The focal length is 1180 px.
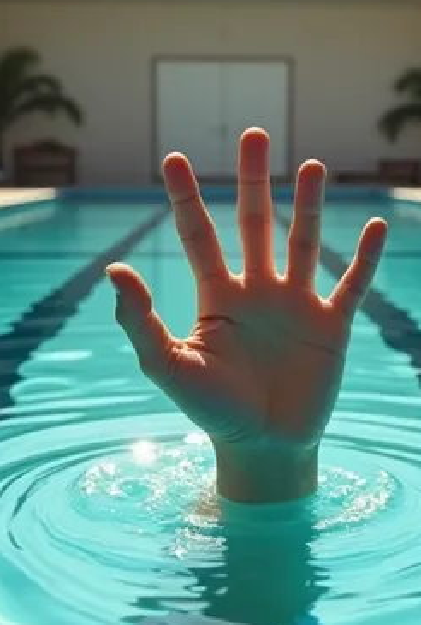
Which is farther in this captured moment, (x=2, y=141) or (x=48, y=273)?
(x=2, y=141)

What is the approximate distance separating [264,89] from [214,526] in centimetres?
1996

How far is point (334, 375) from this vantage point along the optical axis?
2030 millimetres

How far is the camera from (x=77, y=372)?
437 cm

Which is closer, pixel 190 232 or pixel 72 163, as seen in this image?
pixel 190 232

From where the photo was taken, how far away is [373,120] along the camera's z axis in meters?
21.5

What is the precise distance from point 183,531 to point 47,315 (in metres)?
3.76

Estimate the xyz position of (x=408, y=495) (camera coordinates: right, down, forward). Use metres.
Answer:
(0.44, 0.41, 2.57)

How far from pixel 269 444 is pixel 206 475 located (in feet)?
1.91

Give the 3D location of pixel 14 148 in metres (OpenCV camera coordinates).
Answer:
(-3.51, -2.94, 21.52)

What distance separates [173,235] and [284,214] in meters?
3.57

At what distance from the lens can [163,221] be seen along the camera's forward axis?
1300 centimetres

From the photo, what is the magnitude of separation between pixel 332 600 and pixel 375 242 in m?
0.62

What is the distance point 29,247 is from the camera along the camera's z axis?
9707 mm

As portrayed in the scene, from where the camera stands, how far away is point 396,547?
7.31ft

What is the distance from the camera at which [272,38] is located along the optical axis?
70.2ft

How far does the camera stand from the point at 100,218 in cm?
1372

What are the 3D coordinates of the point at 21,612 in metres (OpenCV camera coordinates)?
(-0.32, 0.50, 1.97)

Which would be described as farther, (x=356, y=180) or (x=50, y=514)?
(x=356, y=180)

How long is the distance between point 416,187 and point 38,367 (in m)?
16.2

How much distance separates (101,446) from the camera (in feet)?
10.2

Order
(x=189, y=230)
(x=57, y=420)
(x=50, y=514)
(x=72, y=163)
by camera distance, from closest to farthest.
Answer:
1. (x=189, y=230)
2. (x=50, y=514)
3. (x=57, y=420)
4. (x=72, y=163)

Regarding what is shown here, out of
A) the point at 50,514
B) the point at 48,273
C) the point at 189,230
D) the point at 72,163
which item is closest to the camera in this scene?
the point at 189,230
